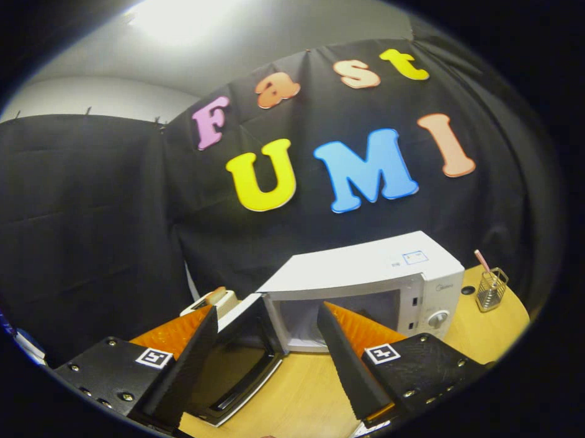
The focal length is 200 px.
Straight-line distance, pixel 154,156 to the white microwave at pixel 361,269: 127 cm.
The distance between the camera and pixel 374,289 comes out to 31 cm.
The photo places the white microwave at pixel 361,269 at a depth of 39 cm.
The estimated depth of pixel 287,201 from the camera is 83 cm.
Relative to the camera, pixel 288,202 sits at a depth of 83 cm.
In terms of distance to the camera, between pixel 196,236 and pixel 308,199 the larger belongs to pixel 196,236.
